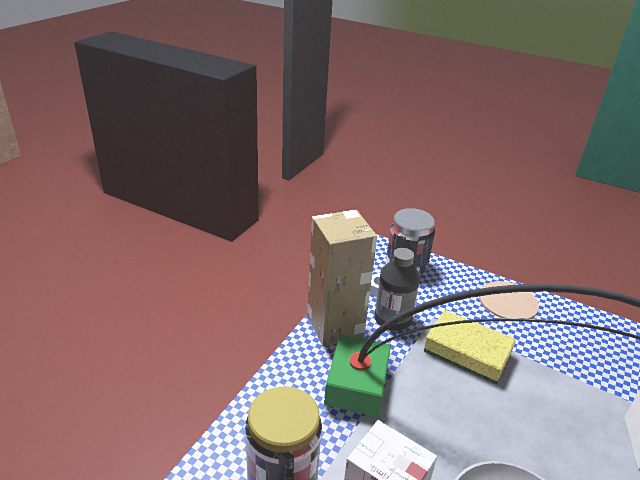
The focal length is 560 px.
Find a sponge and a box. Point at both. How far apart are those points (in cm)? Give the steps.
Sponge: at (470, 347), depth ≈ 80.1 cm
Box: at (340, 275), depth ≈ 76.5 cm
Difference in the image plane ≈ 21.5 cm
Depth difference = 80.1 - 76.5 = 3.6 cm
Straight-line distance = sqrt(difference in the image plane^2 + depth difference^2) = sqrt(21.5^2 + 3.6^2) = 21.8 cm
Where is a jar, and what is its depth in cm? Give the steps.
Position in the image: (412, 236)
Opposite edges: (389, 235), (432, 243)
Span in the image = sqrt((432 - 389)^2 + (243 - 235)^2) = 44 px
True span ≈ 7.4 cm
Distance = focal length * true span / span in the image = 560 * 7.4 / 44 = 94.2 cm
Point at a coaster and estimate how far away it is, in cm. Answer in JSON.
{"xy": [510, 303], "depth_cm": 93.3}
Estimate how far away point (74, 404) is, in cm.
156.2
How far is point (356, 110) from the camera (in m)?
3.46
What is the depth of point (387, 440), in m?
0.65
